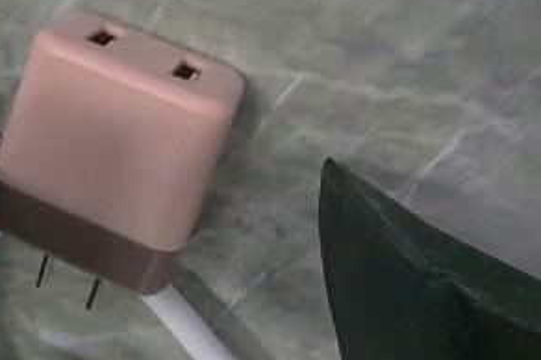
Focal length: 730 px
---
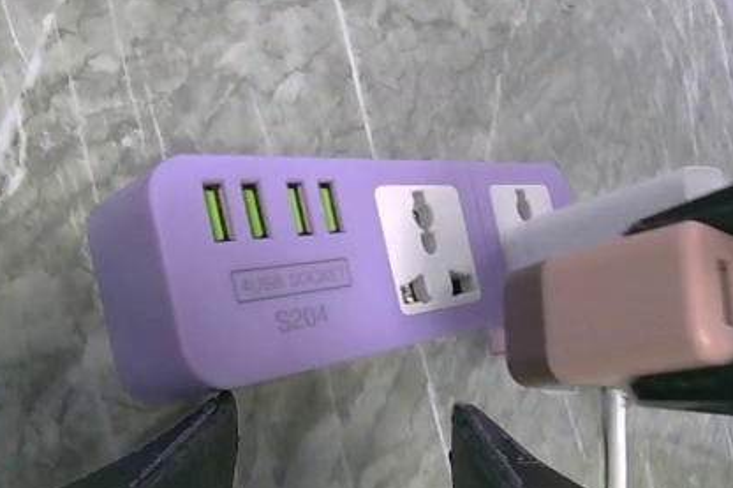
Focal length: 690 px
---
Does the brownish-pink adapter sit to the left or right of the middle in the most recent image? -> right
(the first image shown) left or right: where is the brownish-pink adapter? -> left
